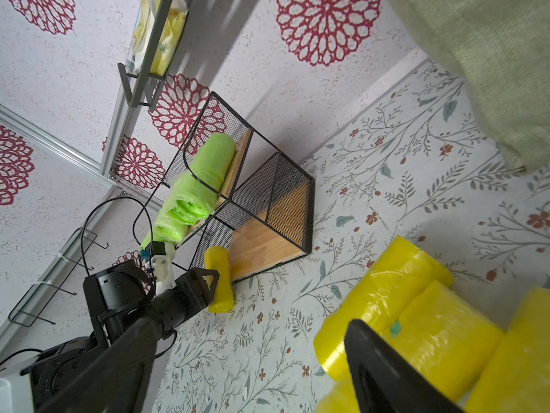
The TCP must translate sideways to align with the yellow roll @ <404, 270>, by 5.2 in right.
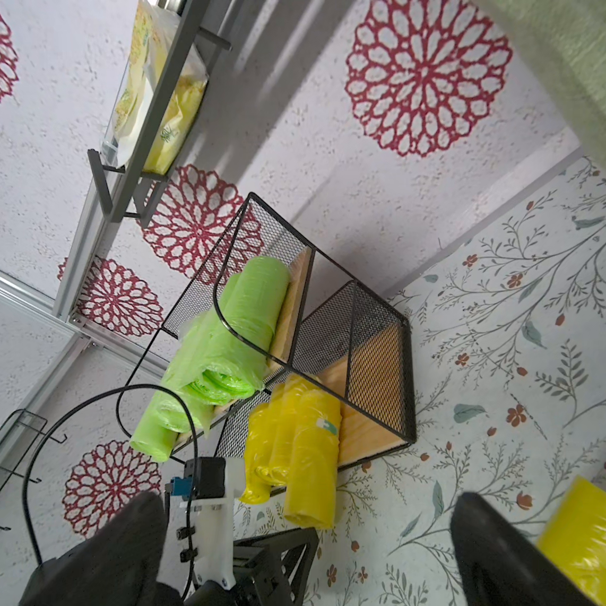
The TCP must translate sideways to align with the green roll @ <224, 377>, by 3.1 in left.
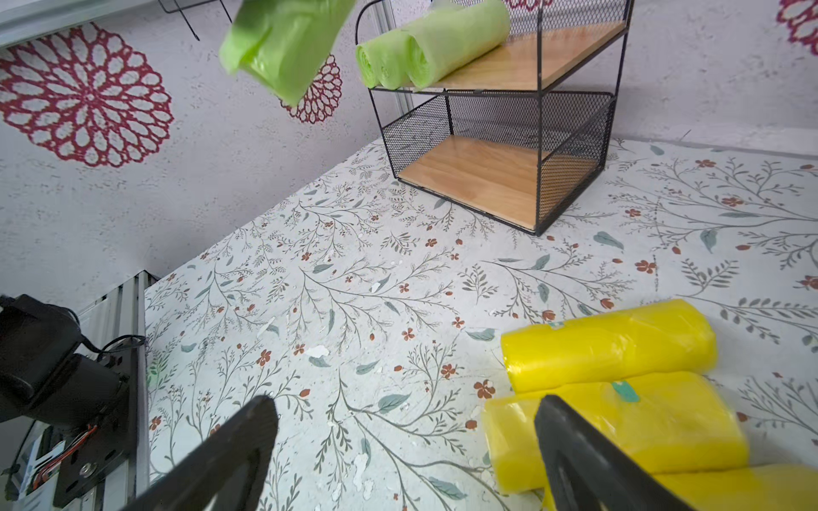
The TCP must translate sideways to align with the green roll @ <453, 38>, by 2.0 in right.
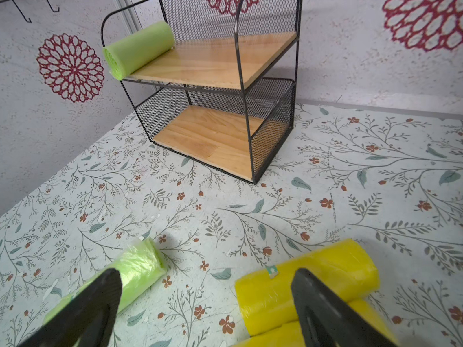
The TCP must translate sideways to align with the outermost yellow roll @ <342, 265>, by 5.2 in right.
